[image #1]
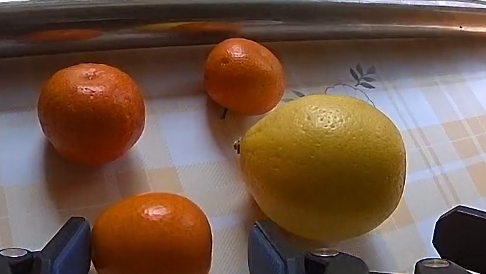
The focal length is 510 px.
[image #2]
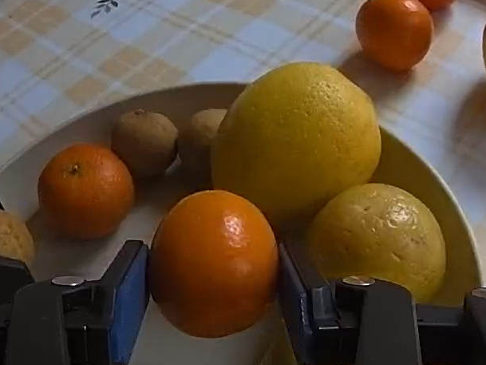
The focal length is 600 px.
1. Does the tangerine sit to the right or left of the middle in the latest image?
Left.
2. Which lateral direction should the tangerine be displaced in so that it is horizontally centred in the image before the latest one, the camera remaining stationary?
Right.
